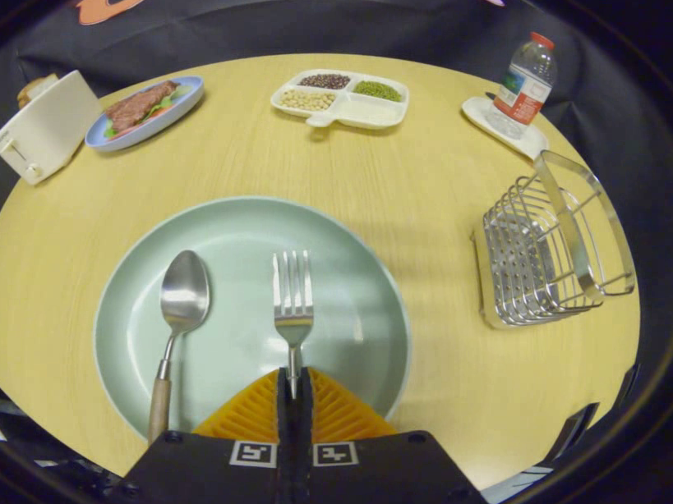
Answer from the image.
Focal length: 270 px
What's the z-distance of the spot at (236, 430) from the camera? 71mm
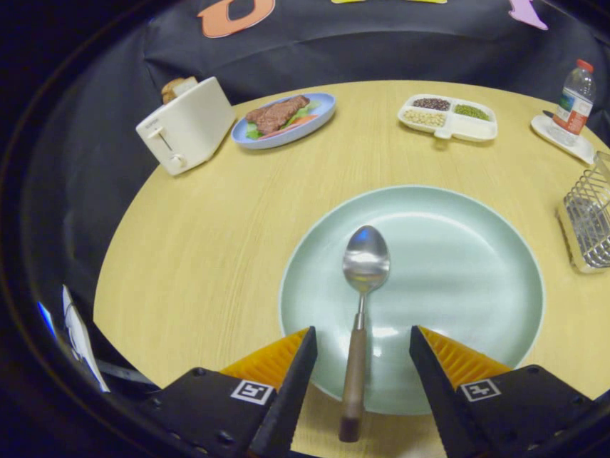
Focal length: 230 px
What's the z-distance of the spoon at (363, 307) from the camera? 152mm
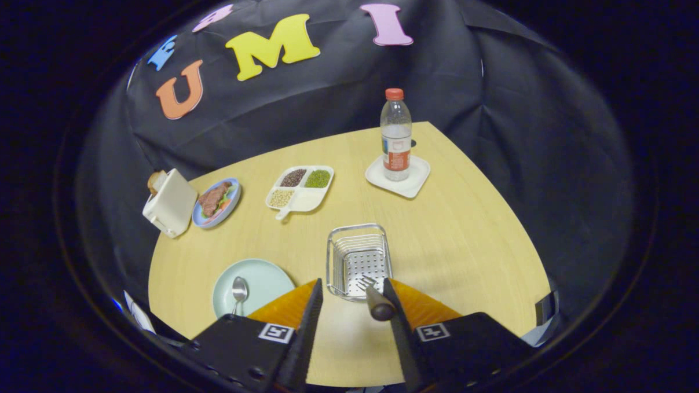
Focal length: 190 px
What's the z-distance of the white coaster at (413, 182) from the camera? 391mm
